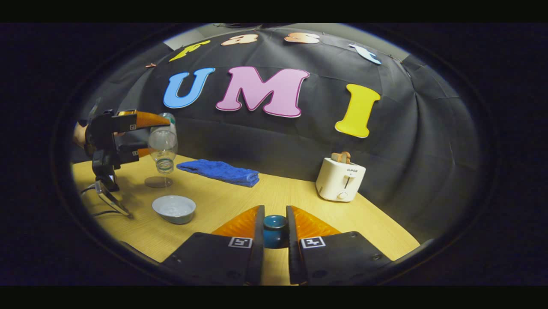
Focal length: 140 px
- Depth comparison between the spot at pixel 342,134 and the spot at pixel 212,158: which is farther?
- the spot at pixel 212,158
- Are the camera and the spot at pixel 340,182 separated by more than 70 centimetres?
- nope
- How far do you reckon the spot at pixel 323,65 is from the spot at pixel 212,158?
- 83.7 centimetres
